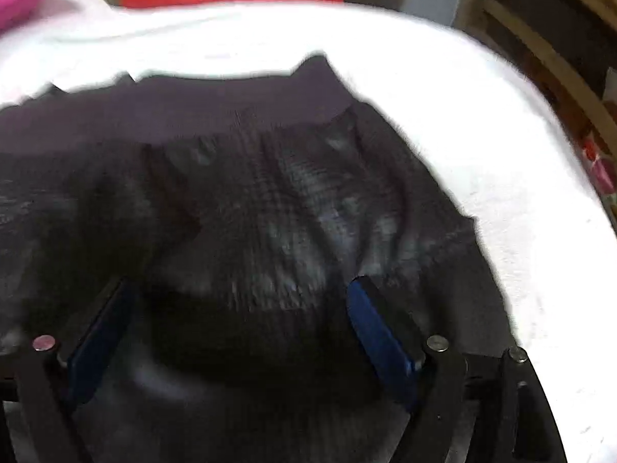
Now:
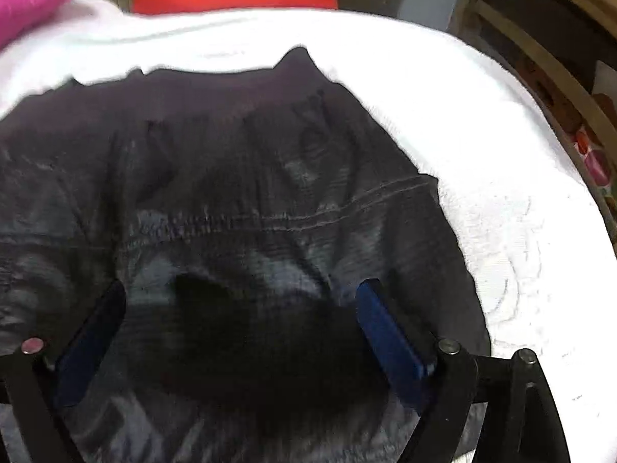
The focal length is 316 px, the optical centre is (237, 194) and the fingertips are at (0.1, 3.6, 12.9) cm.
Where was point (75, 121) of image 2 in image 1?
[57, 138]
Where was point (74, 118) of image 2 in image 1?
[55, 135]
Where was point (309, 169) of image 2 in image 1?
[341, 208]
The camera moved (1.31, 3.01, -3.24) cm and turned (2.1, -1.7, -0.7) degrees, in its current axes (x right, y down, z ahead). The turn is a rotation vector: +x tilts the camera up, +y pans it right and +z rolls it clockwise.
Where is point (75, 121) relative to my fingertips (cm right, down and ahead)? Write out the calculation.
In image 1: (57, 138)
Lens distortion: too large to triangulate
Estimated depth ≈ 25.1 cm
Right of the camera ≈ -14.5 cm
Down from the camera ≈ -6.5 cm
From the fingertips = (right, down, depth) - fingertips = (-14.5, -6.5, 25.1) - (0.1, 3.6, 12.9) = (-14.6, -10.1, 12.2) cm
Between the fingers? no
